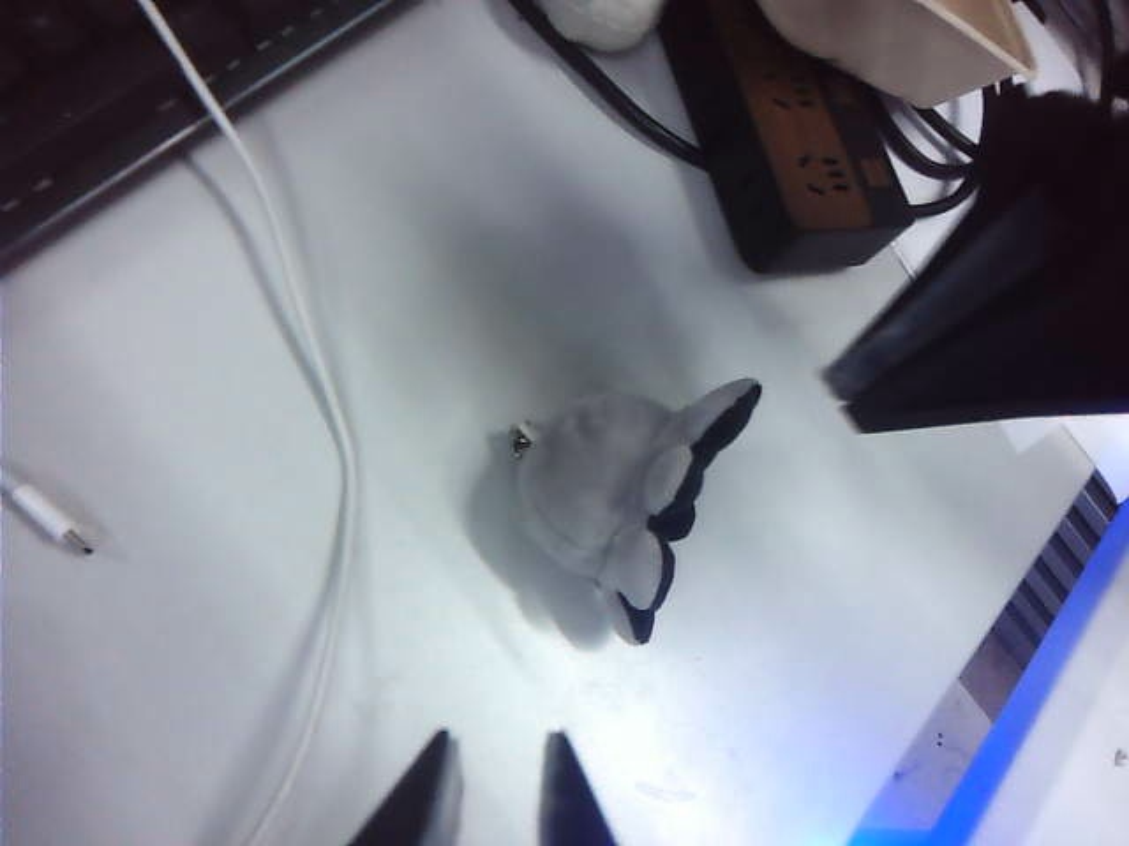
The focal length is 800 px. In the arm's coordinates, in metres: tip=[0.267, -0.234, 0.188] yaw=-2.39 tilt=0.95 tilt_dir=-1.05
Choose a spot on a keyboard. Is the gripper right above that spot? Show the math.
Keyboard: at (96, 97)
Spot straight below the gripper: (369, 756)
Offset right in the picture ≈ -0.104 m
Offset up in the picture ≈ 0.173 m
Picture right, in the arm's axes = (cos(yaw), sin(yaw)) = (cos(-2.39), sin(-2.39)) = (-0.731, -0.683)
Picture up, in the arm's axes = (-sin(yaw), cos(yaw)) = (0.683, -0.731)
Move = offset right × picture right + offset up × picture up = -0.104 × (-0.731, -0.683) + 0.173 × (0.683, -0.731) = (0.194, -0.055) m
Goal = tip + move = (0.267, -0.234) + (0.194, -0.055) = (0.461, -0.289) m
Length of the move = √(0.194² + (-0.055)²) = 0.202 m
Lined up (within 0.02 m)? 0.202 ≥ 0.02, so no
